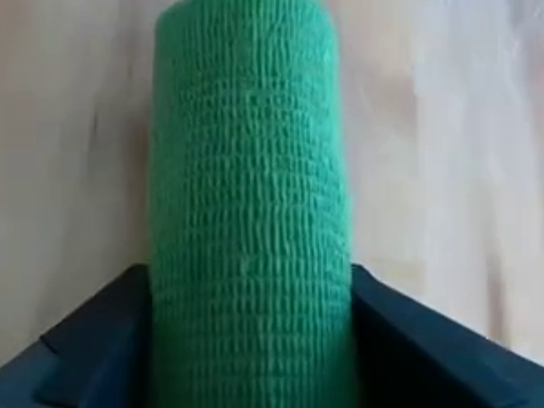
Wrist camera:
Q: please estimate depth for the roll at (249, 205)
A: 0.090m
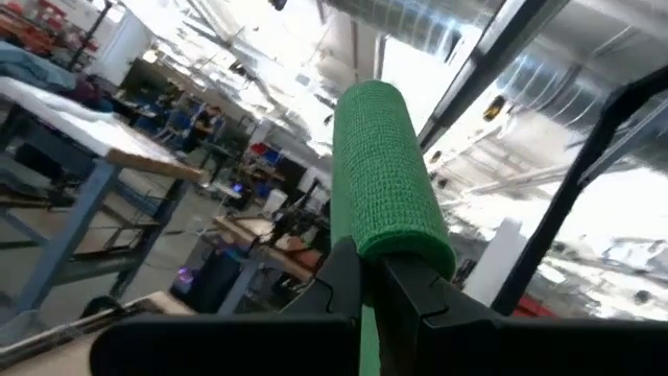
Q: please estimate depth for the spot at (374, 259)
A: 0.090m
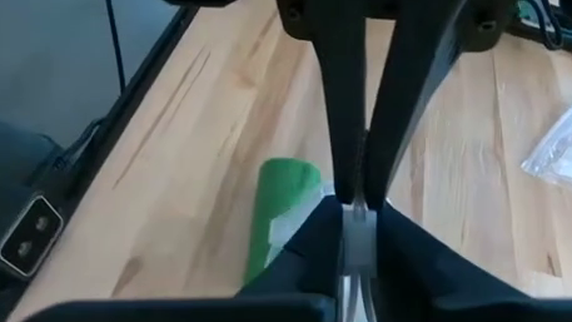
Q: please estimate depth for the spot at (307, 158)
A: 0.373m
